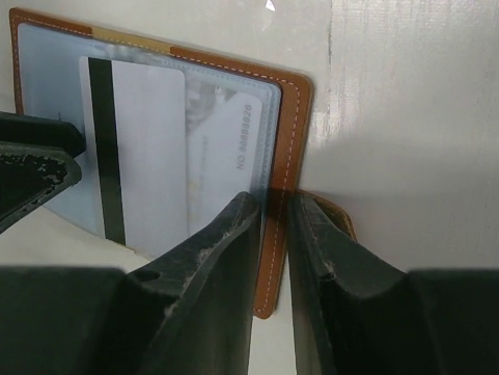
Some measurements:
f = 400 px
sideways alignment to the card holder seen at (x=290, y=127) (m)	right: 0.003
